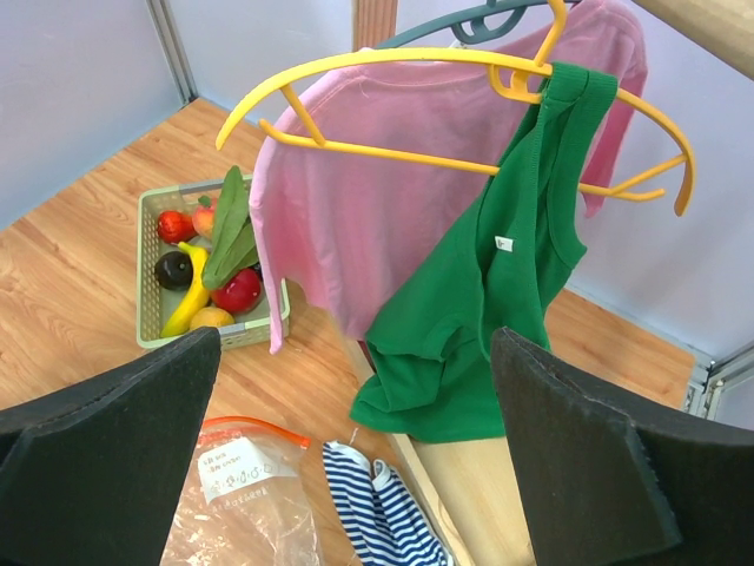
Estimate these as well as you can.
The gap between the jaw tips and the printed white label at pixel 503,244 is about 26.2cm.
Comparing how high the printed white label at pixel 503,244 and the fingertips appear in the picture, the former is higher.
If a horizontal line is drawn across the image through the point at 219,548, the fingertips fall above it.
